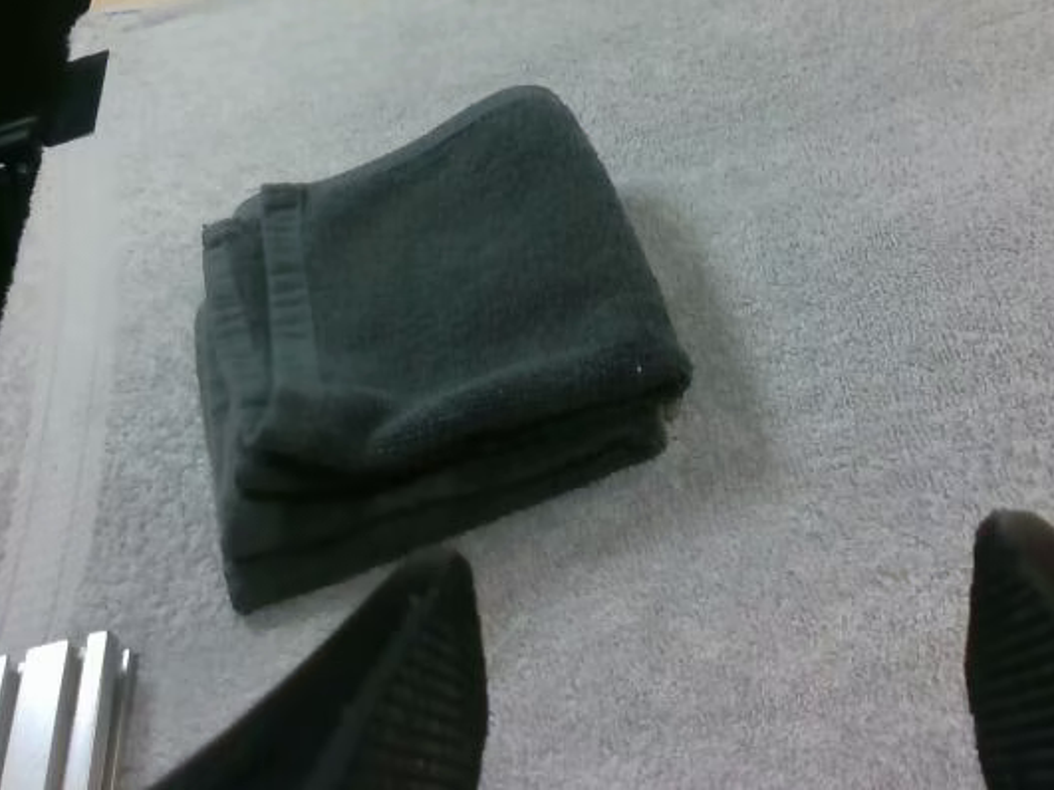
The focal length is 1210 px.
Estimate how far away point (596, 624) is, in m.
0.315
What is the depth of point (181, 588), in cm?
35.5
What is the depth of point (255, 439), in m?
0.318
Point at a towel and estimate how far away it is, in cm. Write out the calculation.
Position in the image: (437, 344)
Opposite edges: (204, 419), (641, 249)
Apparent span = √((641 − 204)² + (419 − 249)²) = 469 px
Real span ≈ 13.6 cm
Distance from the camera = focal length × real span / apparent span = 1210 × 13.6 / 469 = 35.1 cm
